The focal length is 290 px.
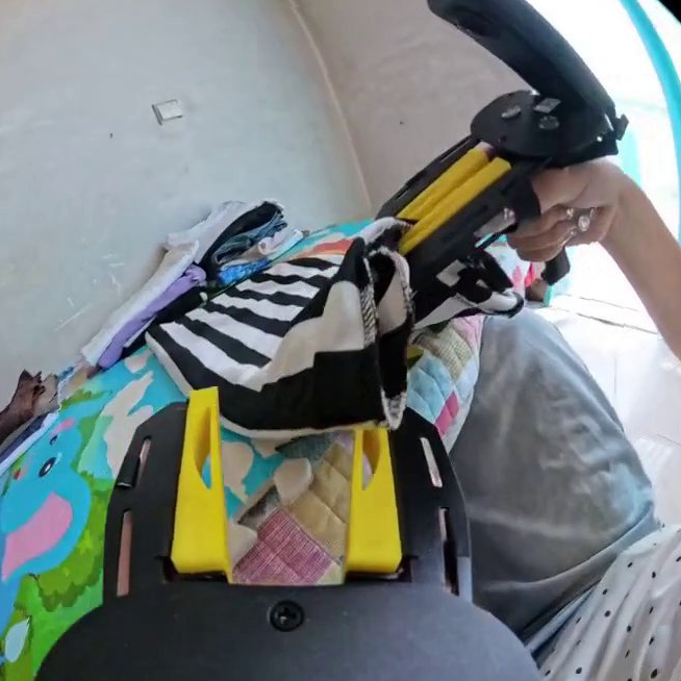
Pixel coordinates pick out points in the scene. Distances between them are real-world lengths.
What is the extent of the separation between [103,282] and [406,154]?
191.4cm

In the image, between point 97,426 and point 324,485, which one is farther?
point 97,426

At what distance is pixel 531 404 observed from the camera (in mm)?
395

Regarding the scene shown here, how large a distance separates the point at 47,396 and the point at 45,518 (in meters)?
0.502

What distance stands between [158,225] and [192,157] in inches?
14.90

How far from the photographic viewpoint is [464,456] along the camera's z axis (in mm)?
442

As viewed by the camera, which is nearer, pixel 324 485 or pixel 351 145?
pixel 324 485

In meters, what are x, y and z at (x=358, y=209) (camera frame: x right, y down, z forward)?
(0.156, -0.979, 2.115)

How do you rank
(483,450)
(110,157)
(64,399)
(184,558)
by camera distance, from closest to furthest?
(184,558)
(483,450)
(64,399)
(110,157)

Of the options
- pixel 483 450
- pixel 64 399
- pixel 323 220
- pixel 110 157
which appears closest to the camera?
pixel 483 450

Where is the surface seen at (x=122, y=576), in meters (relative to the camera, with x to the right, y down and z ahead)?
(-0.050, 0.054, 0.040)

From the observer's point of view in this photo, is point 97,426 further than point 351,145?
No

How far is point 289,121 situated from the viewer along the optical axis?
4.971 ft

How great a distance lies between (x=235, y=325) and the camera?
56.1 centimetres

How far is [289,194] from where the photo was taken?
5.313ft

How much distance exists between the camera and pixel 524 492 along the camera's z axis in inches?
13.82

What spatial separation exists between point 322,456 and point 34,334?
1251mm

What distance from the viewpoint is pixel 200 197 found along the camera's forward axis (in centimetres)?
120.9

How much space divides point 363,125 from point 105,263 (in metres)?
1.841

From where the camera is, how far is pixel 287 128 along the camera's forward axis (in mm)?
1516

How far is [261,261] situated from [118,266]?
62.3cm

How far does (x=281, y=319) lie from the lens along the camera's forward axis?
522 mm

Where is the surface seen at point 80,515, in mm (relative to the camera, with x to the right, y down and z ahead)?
(-355, 234, 247)
